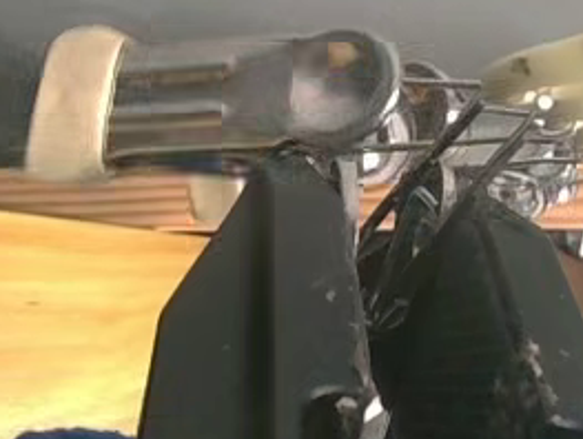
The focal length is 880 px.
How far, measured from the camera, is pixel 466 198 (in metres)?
0.082

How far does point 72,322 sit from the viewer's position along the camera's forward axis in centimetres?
43.6

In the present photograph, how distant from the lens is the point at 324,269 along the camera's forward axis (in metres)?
0.070

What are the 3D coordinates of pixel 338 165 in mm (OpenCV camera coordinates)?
(5, -6, 99)

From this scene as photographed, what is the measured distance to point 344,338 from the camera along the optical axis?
0.214 feet

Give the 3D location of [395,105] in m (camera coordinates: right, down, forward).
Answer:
(0.012, -0.013, 0.101)

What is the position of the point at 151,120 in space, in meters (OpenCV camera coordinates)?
(-0.018, -0.013, 0.113)

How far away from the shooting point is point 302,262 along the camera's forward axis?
70 millimetres

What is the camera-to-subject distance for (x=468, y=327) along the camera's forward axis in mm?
74

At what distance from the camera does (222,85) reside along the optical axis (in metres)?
0.110

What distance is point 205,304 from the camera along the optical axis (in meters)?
0.070

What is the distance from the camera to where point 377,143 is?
103 millimetres
